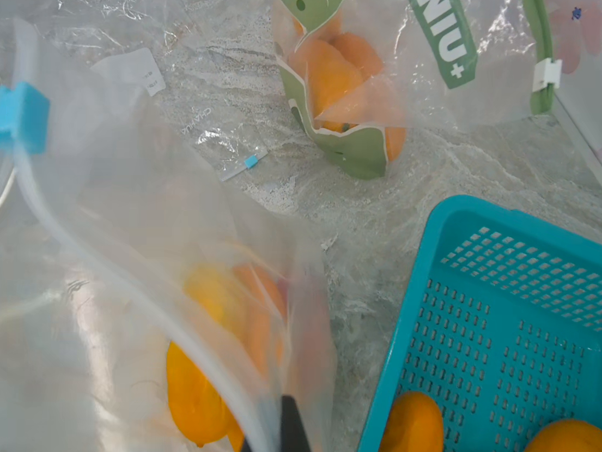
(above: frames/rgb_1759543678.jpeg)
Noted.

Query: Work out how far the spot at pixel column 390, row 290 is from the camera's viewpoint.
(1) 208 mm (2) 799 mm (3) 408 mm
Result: 3
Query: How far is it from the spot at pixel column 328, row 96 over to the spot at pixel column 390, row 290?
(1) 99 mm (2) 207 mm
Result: 2
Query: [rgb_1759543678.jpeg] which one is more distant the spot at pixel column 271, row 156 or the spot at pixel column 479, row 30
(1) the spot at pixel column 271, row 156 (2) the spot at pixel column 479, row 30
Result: 1
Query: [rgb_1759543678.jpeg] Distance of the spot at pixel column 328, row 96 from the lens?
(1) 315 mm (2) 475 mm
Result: 1
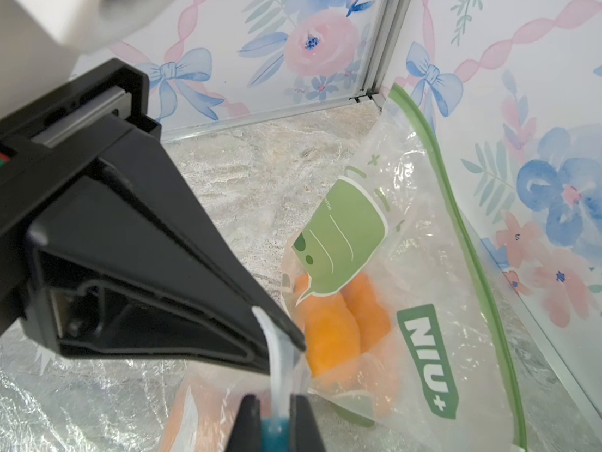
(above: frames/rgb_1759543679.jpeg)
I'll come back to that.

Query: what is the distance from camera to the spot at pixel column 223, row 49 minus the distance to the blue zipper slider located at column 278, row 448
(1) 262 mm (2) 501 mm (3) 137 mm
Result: 2
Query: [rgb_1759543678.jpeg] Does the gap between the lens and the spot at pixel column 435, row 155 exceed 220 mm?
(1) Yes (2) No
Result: 1
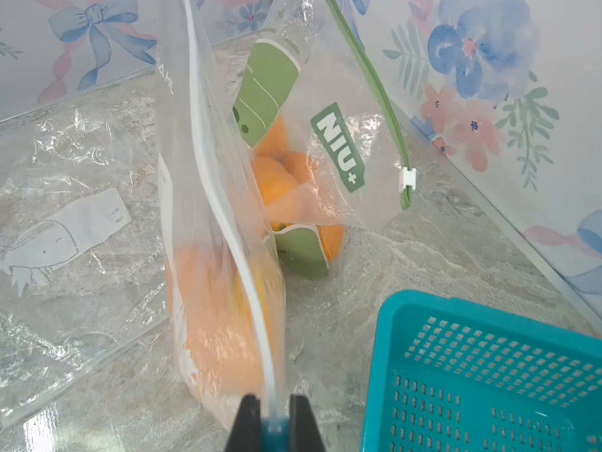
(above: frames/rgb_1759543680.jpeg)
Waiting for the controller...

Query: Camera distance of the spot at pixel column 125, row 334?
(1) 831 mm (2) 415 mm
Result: 2
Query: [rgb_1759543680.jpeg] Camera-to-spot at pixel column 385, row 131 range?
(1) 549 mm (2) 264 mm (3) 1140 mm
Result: 2
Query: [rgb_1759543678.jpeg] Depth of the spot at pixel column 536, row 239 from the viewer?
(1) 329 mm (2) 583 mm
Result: 1
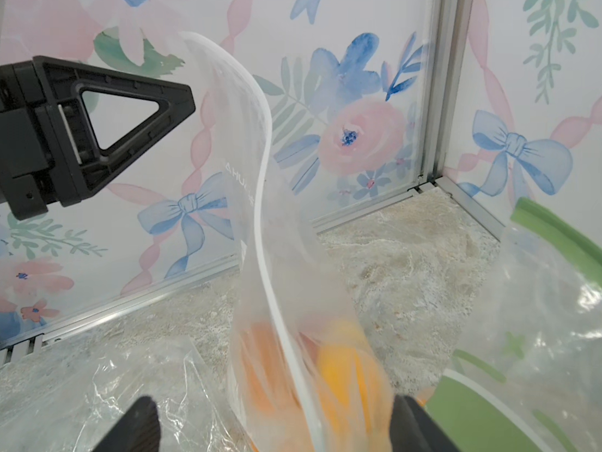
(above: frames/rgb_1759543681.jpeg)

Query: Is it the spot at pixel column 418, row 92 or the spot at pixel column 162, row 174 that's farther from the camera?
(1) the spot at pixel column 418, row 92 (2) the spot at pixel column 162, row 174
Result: 1
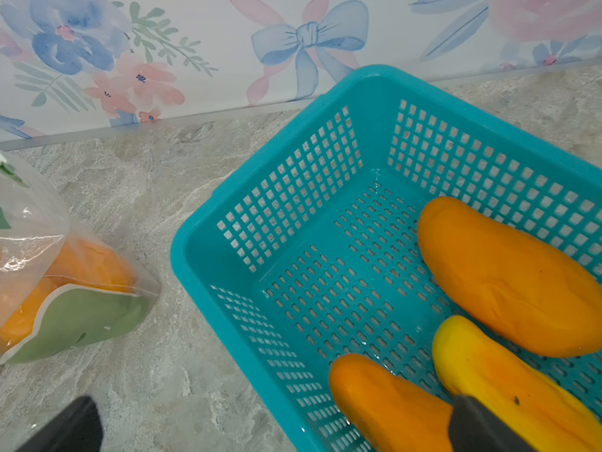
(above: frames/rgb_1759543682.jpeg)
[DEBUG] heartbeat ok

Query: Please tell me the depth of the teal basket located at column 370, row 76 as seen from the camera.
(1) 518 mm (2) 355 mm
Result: 2
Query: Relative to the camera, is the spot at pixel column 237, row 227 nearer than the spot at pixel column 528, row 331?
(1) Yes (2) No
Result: 2
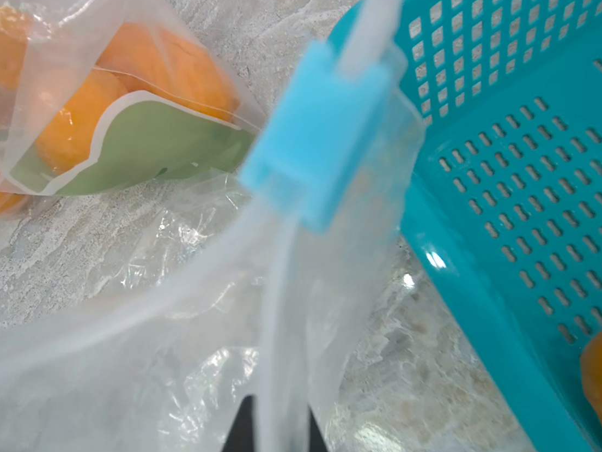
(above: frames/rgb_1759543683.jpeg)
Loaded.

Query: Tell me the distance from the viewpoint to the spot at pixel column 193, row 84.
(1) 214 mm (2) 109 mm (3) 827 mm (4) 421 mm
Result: 1
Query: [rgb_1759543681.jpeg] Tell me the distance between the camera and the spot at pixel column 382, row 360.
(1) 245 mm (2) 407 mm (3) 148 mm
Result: 2
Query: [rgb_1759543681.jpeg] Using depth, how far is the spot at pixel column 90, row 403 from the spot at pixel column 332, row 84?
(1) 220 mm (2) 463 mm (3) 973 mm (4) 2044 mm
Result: 2
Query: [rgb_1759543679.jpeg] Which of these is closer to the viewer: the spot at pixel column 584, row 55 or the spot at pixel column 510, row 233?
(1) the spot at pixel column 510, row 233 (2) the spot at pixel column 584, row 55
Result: 2
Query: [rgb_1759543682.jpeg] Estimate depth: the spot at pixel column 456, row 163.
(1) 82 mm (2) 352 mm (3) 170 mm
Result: 2
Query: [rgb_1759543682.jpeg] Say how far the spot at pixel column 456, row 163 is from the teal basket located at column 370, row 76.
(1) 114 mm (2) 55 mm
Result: 1
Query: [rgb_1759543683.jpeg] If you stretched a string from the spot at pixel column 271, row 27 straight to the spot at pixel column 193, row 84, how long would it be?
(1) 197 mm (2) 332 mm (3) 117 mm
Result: 3
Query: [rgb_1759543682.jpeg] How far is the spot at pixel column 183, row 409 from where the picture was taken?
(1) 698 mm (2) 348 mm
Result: 2
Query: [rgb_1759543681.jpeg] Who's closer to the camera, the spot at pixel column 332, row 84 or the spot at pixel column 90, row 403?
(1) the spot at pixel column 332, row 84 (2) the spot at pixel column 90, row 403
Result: 2
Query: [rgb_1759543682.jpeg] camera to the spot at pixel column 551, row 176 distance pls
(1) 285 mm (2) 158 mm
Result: 1
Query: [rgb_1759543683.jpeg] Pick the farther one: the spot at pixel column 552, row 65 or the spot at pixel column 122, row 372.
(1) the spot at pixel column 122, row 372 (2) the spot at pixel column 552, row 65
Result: 1
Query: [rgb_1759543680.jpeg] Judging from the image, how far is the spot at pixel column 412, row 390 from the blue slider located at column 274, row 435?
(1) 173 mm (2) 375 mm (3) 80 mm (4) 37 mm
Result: 2
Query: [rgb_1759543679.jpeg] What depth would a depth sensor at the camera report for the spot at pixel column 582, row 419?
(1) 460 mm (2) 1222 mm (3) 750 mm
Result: 1
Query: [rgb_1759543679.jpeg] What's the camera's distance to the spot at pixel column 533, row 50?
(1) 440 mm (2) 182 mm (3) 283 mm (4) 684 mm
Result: 1
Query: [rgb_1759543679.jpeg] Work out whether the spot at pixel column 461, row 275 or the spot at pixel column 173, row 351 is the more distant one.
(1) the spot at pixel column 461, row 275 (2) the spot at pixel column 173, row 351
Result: 1
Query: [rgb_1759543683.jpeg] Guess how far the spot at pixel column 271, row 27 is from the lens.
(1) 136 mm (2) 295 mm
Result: 2
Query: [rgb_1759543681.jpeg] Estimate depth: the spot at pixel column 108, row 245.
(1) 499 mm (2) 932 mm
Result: 1
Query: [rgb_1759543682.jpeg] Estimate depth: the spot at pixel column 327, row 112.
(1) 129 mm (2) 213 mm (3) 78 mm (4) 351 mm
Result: 4
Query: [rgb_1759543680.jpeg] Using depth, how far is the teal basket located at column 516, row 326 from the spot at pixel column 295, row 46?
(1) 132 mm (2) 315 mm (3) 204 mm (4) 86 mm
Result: 2
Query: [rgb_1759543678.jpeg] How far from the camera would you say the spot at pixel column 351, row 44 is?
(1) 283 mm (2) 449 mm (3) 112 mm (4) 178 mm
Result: 1
